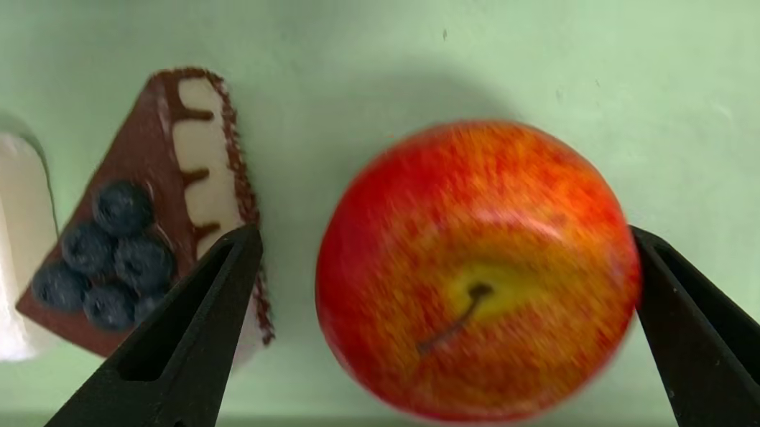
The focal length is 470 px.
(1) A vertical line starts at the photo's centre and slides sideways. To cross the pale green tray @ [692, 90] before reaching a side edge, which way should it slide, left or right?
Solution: right
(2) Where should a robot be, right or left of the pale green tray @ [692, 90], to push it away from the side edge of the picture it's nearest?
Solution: right
